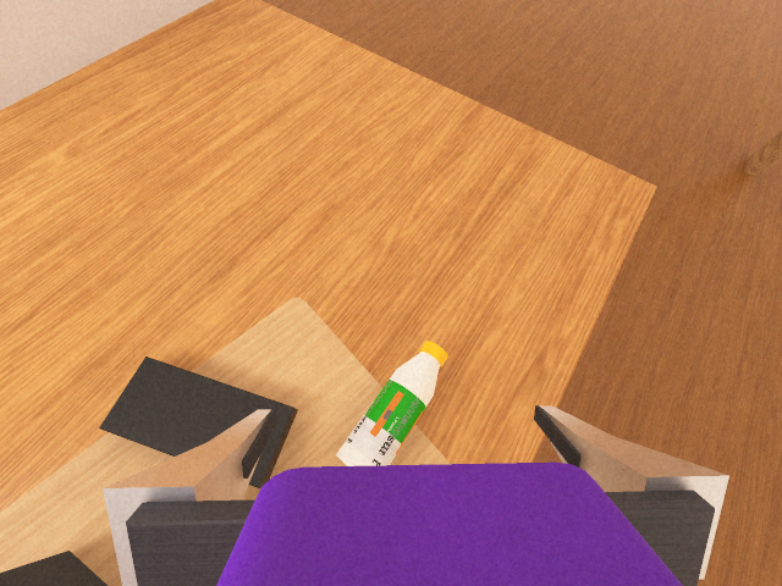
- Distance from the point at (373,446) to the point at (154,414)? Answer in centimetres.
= 21.8
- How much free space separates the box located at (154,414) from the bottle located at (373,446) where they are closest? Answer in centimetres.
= 5.6
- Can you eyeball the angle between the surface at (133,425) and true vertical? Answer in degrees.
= 90
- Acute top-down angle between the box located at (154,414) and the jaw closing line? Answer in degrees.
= 18
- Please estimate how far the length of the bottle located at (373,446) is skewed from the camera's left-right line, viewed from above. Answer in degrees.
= 55
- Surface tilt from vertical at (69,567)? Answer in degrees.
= 0
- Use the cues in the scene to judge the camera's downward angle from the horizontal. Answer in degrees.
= 64
